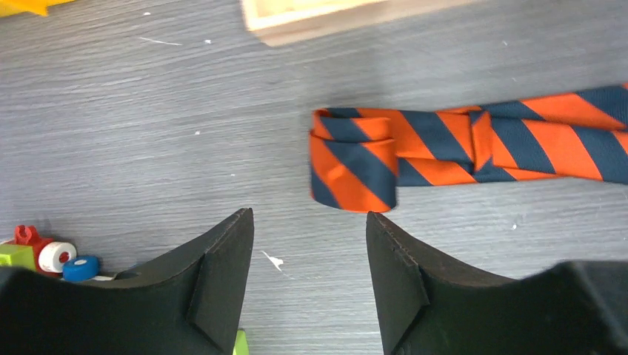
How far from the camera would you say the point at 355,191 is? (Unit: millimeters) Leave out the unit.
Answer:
204
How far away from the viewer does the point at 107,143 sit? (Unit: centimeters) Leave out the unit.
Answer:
28.1
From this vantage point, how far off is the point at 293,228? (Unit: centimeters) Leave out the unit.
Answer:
26.9
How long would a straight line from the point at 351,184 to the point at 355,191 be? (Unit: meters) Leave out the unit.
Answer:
0.005
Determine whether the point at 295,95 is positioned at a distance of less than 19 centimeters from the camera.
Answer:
no
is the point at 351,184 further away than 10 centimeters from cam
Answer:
yes
